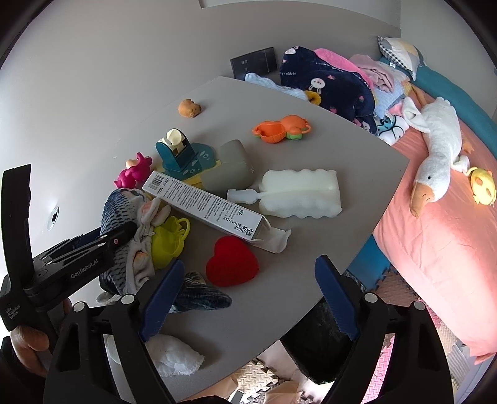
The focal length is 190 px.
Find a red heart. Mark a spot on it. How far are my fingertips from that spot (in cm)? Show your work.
Where the fingertips would meet: pixel (250, 261), depth: about 12.9 cm
Red heart: pixel (233, 264), depth: about 16.3 cm
Forward = object depth - fingertip depth = 16.3 - 12.9 = 3.4 cm
Right of the fingertips: about -1.4 cm
Down from the fingertips: about 1.2 cm
Total distance = sqrt(forward^2 + right^2 + down^2) = sqrt(3.4^2 + (-1.4)^2 + 1.2^2) = 3.9 cm
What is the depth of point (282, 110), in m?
0.292
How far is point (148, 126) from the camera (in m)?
0.354
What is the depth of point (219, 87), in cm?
38.7
